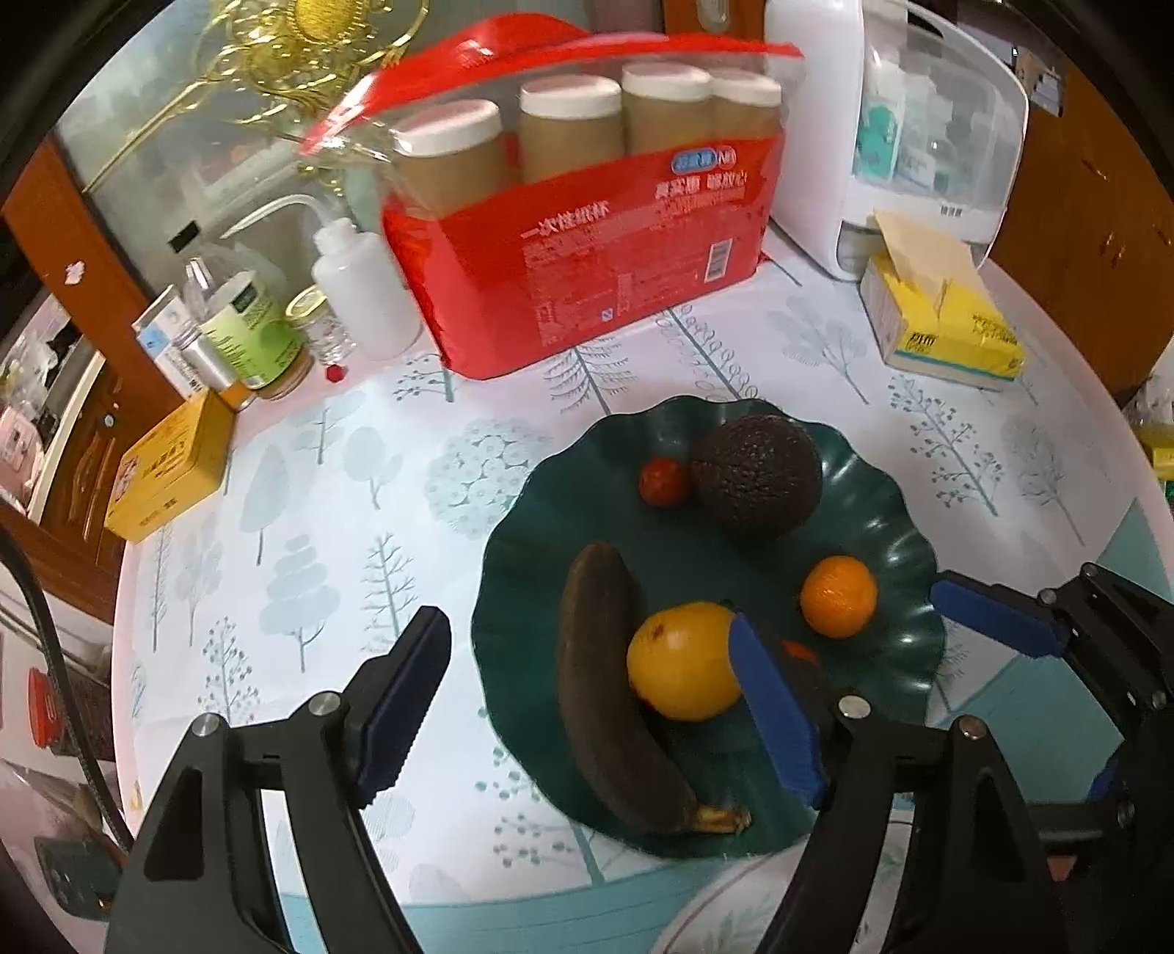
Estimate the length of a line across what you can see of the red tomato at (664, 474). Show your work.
True size ≈ 2.6 cm
Edge pixels: (664, 457), (664, 506)
Size in the image = 506 - 457 = 49 px
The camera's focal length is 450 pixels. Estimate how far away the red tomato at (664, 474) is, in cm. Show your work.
Distance = focal length × true size / size in the image = 450 × 2.6 / 49 = 23.9 cm
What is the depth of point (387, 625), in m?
0.238
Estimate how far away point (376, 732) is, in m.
0.068
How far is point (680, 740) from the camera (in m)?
0.185
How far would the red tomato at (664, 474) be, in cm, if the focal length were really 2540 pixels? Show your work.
Distance = focal length × true size / size in the image = 2540 × 2.6 / 49 = 134.8 cm
